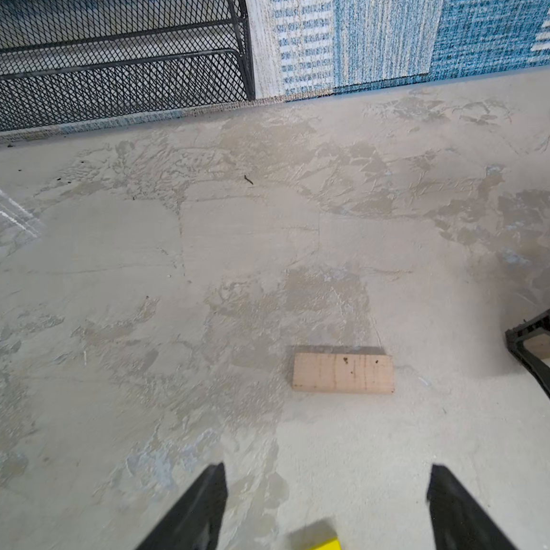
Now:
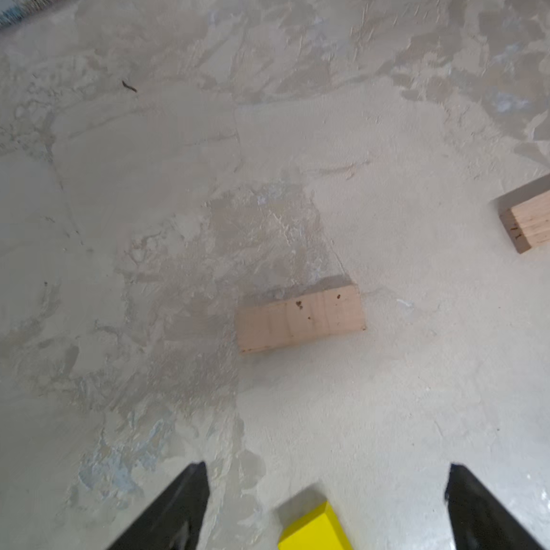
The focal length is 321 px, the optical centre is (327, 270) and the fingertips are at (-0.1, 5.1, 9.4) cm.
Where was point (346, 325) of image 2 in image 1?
[379, 385]
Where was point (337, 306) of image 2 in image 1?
[375, 369]
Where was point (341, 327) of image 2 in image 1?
[376, 385]
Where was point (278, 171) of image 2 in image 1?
[343, 261]
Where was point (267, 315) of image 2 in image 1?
[319, 361]
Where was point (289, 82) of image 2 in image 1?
[361, 205]
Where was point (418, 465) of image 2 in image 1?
[419, 521]
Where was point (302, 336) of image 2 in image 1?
[344, 386]
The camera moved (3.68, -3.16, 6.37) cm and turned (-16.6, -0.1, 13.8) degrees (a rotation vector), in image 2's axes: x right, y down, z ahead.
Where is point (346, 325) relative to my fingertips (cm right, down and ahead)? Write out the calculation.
In image 1: (379, 385)
Lens distortion: small, but non-square pixels can throw off triangulation
Estimated depth ≈ 18.2 cm
Right of the camera ≈ 1.1 cm
Down from the camera ≈ 2.9 cm
Offset = (right, down, depth) − fingertips = (1.1, 2.9, 18.2) − (-0.1, 5.1, 9.4) = (1.2, -2.2, 8.8) cm
Between the fingers? no
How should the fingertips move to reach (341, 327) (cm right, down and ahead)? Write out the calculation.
In image 1: (376, 385)
Lens distortion: small, but non-square pixels can throw off triangulation
Estimated depth ≈ 18.2 cm
Right of the camera ≈ 0.8 cm
Down from the camera ≈ 3.0 cm
Offset = (right, down, depth) − fingertips = (0.8, 3.0, 18.2) − (-0.1, 5.1, 9.4) = (0.9, -2.1, 8.8) cm
Between the fingers? no
